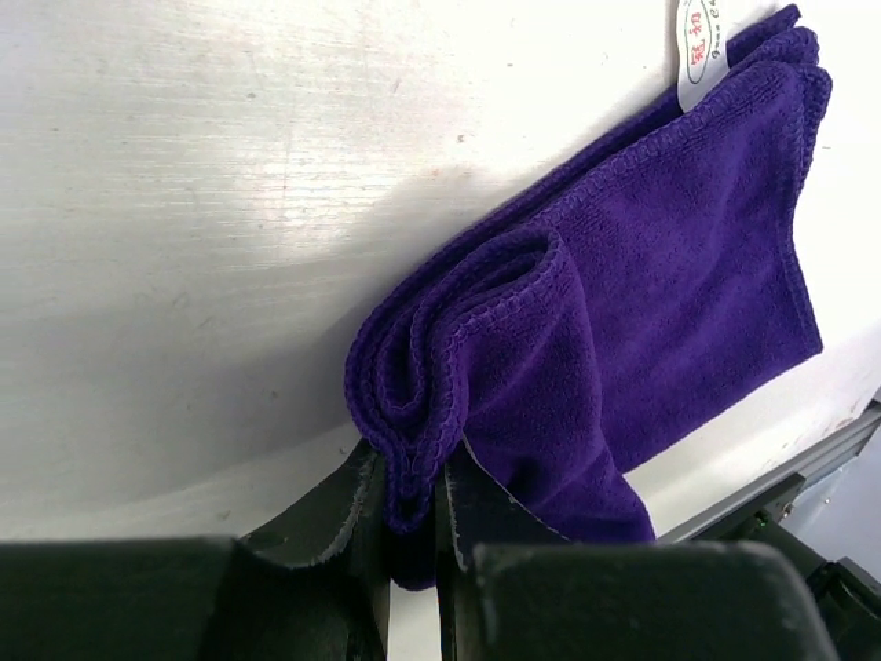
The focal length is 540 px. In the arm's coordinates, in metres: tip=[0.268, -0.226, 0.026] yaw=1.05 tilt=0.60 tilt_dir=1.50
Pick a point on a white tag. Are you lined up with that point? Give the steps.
White tag: pixel (702, 35)
Where the gripper would land if lowered vertically: (392, 390)
Gap right in the image ~ 0.109 m
Gap up in the image ~ 0.090 m
Image right, in the arm's axes = (cos(yaw), sin(yaw)) = (cos(1.05), sin(1.05)) = (0.498, 0.867)
Image up, in the arm's axes = (-sin(yaw), cos(yaw)) = (-0.867, 0.498)
Move = gap right * image right + gap up * image up = 0.109 * (0.498, 0.867) + 0.090 * (-0.867, 0.498) = (-0.024, 0.139) m
Goal = tip + move = (0.268, -0.226) + (-0.024, 0.139) = (0.244, -0.087) m
Length of the move = sqrt((-0.024)**2 + 0.139**2) = 0.141 m
Lined up (within 0.02 m)? 0.141 >= 0.02, so no
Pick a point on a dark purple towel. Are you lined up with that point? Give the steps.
Dark purple towel: pixel (628, 296)
Where the gripper would land if lowered vertically: (392, 390)
Gap right in the image ~ 0.083 m
Gap up in the image ~ 0.014 m
Image right, in the arm's axes = (cos(yaw), sin(yaw)) = (cos(1.05), sin(1.05)) = (0.498, 0.867)
Image up, in the arm's axes = (-sin(yaw), cos(yaw)) = (-0.867, 0.498)
Move = gap right * image right + gap up * image up = 0.083 * (0.498, 0.867) + 0.014 * (-0.867, 0.498) = (0.029, 0.079) m
Goal = tip + move = (0.268, -0.226) + (0.029, 0.079) = (0.297, -0.147) m
Length of the move = sqrt(0.029**2 + 0.079**2) = 0.084 m
Lined up (within 0.02 m)? 0.084 >= 0.02, so no
